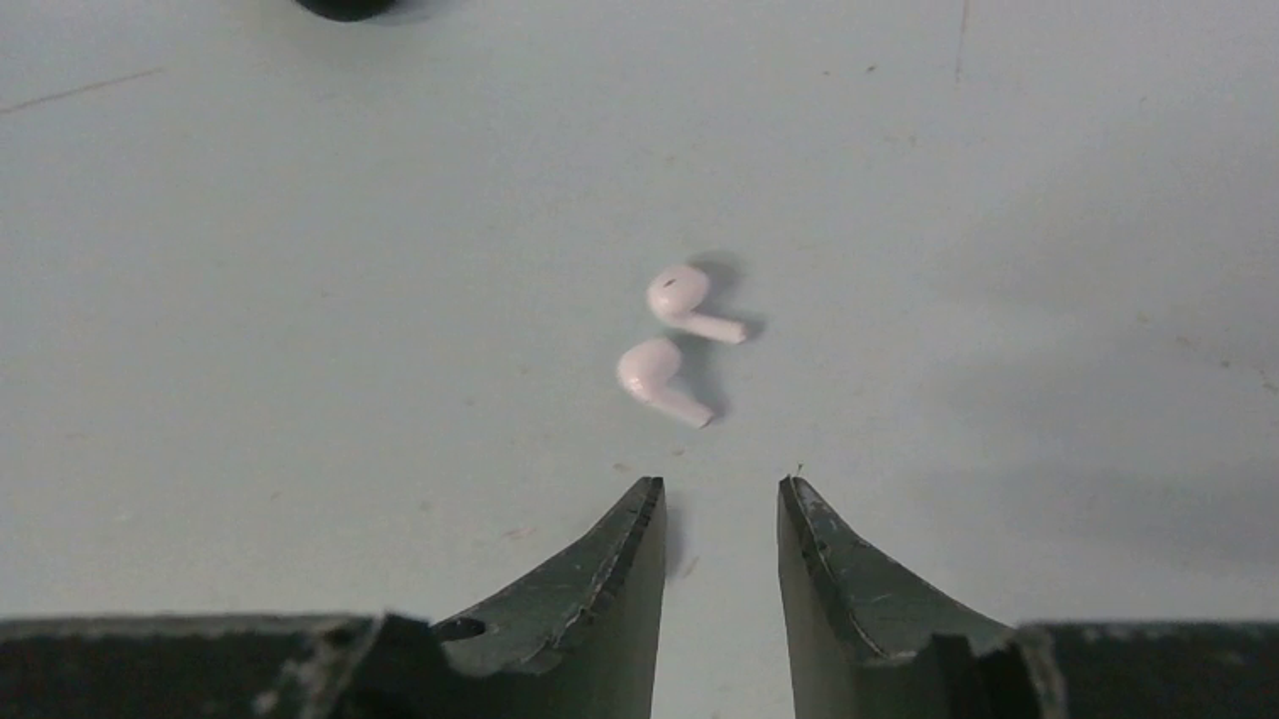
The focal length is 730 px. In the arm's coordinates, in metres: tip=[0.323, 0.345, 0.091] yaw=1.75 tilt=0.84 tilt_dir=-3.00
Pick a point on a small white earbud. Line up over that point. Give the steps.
Small white earbud: at (679, 286)
Where the gripper would land: (709, 454)
Offset right in the image: about -0.009 m
Offset up in the image: about 0.050 m
Image right, in the arm's axes = (cos(yaw), sin(yaw)) = (cos(1.75), sin(1.75)) = (-0.178, 0.984)
Image up, in the arm's axes = (-sin(yaw), cos(yaw)) = (-0.984, -0.178)
Move = offset right * image right + offset up * image up = -0.009 * (-0.178, 0.984) + 0.050 * (-0.984, -0.178) = (-0.048, -0.018) m
Goal = tip + move = (0.323, 0.345) + (-0.048, -0.018) = (0.275, 0.327) m
Length of the move = sqrt((-0.048)^2 + (-0.018)^2) = 0.051 m
Already lined up (within 0.02 m)? 0.051 >= 0.02, so no
